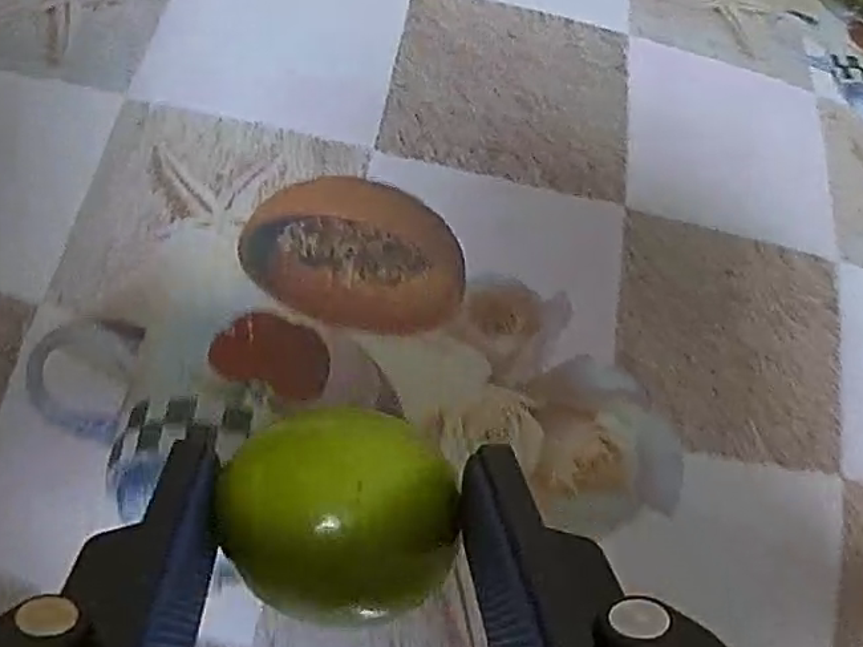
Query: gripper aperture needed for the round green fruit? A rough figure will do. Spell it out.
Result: three centimetres
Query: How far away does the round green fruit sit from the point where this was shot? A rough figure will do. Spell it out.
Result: ten centimetres
